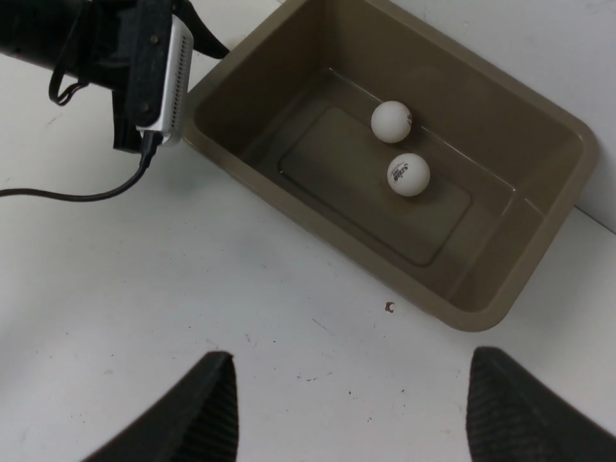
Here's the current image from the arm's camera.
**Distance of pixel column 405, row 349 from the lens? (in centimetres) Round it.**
50 centimetres

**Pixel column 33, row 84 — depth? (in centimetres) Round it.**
58 centimetres

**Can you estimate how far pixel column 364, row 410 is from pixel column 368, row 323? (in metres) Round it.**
0.08 metres

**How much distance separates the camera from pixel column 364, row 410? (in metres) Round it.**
0.48 metres

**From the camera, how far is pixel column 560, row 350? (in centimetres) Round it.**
51 centimetres

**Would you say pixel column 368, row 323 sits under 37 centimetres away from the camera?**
no

